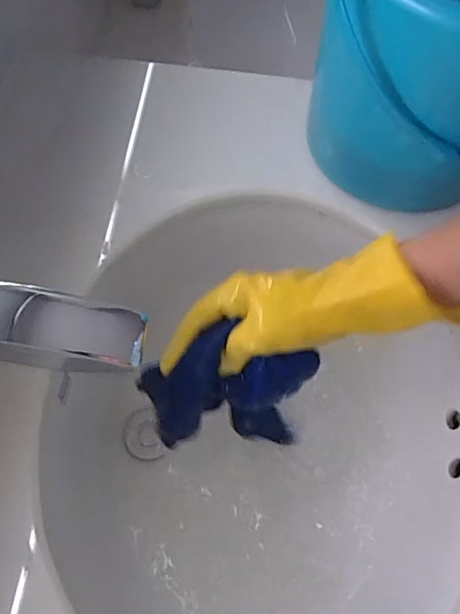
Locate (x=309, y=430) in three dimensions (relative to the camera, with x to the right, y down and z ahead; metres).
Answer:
(0.087, 0.136, 0.560)

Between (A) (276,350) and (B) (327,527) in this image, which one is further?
(B) (327,527)

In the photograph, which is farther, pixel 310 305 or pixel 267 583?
pixel 267 583

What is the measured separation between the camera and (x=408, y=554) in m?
0.474

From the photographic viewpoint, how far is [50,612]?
370mm

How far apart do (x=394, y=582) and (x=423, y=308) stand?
263mm

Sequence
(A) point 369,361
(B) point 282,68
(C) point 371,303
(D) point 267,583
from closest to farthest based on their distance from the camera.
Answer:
(C) point 371,303, (D) point 267,583, (A) point 369,361, (B) point 282,68

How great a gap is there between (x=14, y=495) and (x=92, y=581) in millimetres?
153

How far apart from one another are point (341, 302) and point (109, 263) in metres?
0.238

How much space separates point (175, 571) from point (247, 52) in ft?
3.503

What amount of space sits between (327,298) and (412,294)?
6.0cm

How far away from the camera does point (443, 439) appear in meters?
0.489

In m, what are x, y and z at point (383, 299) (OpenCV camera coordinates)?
(0.112, -0.005, 0.377)

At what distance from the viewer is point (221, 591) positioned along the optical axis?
0.483 meters

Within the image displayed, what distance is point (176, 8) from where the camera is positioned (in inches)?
39.83

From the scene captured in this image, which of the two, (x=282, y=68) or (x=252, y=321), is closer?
(x=252, y=321)

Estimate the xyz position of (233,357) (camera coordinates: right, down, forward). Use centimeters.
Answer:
(0.3, 4.1, 41.5)

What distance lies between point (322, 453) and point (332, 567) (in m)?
0.112

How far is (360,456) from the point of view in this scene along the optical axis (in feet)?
1.755

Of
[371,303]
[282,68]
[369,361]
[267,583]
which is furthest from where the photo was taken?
[282,68]

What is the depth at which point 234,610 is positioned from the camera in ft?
1.543

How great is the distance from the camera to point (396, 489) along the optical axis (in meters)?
0.506

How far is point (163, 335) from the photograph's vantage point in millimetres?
521
